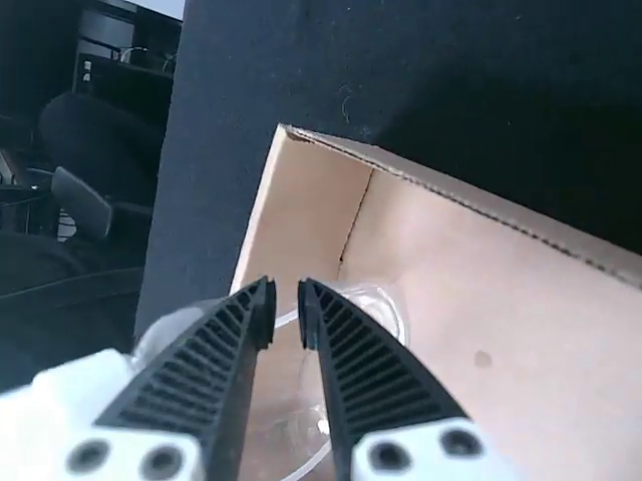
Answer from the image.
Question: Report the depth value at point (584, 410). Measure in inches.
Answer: 5.3 in.

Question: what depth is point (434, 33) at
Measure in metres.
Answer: 0.158 m.

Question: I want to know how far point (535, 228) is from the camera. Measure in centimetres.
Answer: 10.8 cm.

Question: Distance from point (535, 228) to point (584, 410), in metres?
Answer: 0.066 m.

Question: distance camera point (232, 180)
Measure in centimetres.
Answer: 24.6 cm.

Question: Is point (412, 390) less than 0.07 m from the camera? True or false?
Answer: False.

